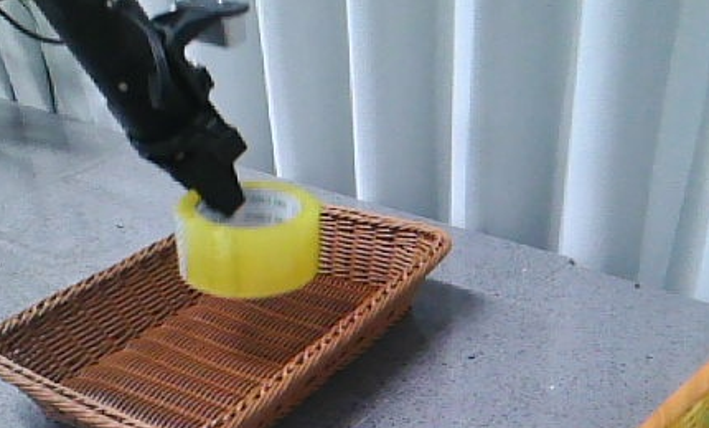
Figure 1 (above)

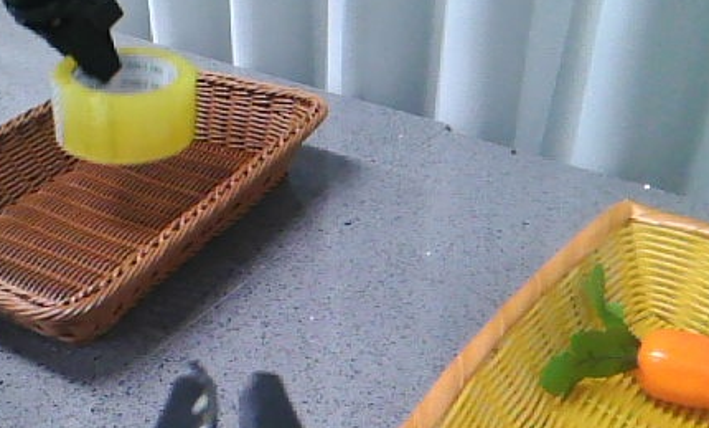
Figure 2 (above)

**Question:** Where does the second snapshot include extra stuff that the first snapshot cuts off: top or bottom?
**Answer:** Bottom

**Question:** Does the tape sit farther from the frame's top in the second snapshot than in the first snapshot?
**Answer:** No

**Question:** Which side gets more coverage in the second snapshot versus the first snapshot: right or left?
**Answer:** Right

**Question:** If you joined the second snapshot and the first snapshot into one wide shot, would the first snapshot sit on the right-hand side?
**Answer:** No

